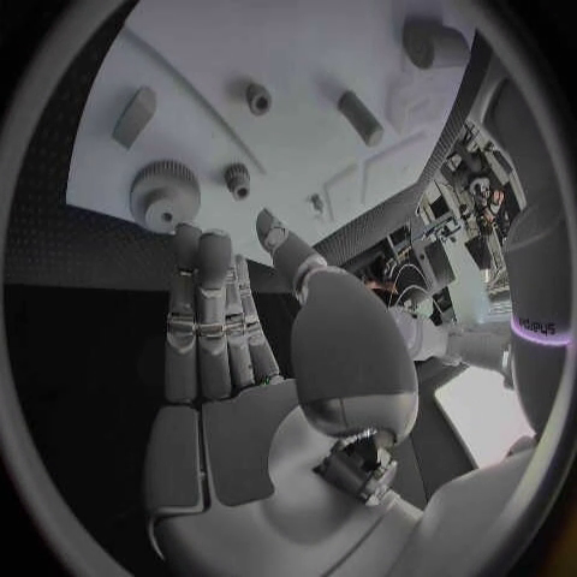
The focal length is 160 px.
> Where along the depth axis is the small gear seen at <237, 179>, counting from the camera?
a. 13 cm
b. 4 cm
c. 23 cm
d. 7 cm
a
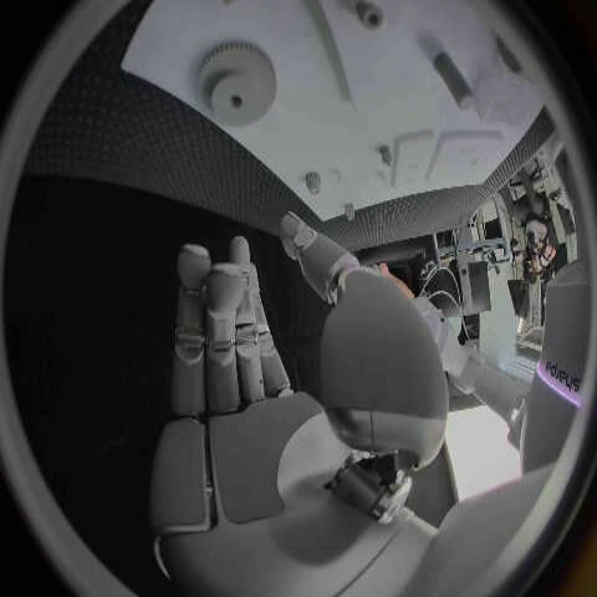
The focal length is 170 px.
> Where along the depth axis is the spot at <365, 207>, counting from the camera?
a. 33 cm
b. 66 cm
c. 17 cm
a
